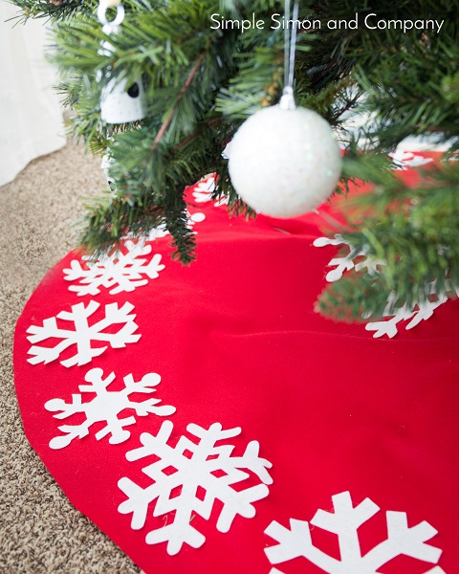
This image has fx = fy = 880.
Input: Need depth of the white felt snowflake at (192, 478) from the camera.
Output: 86cm
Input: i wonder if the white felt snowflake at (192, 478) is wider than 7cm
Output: yep
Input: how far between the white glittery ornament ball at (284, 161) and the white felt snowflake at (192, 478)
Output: 37cm
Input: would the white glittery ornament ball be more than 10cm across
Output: nope
